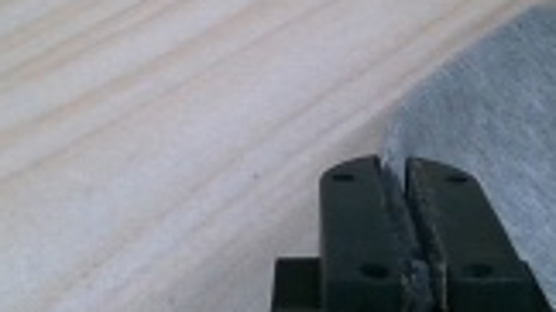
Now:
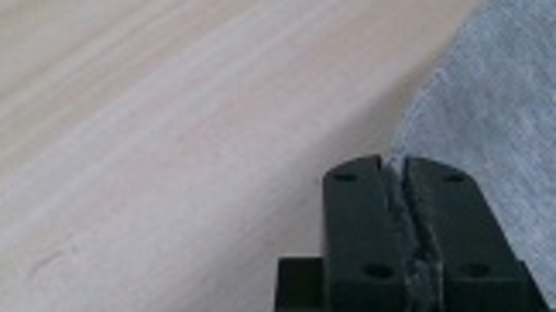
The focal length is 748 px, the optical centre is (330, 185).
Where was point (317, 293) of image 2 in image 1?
on the gripper
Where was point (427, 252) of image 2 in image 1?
on the gripper
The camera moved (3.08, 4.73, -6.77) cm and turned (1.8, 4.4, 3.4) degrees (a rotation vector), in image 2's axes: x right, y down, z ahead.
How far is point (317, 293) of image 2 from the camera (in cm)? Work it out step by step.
Match in image 1: it moves with the camera, so can't triangulate
Depth ≈ 8.7 cm
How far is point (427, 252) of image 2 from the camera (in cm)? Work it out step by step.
Match in image 1: it moves with the camera, so can't triangulate
Depth ≈ 8.9 cm
